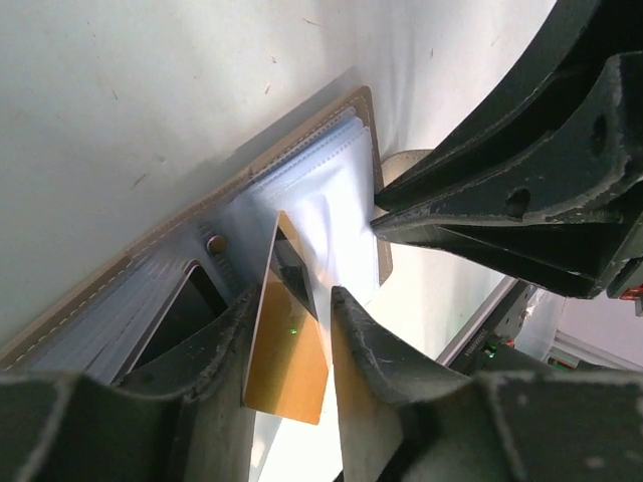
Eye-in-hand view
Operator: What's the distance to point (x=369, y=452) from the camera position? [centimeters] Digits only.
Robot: 6.7
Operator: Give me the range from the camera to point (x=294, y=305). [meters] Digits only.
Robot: 0.149
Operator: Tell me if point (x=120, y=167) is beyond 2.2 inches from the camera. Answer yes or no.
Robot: yes
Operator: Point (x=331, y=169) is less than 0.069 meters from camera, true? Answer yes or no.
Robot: no
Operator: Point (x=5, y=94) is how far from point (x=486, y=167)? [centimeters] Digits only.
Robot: 13.1
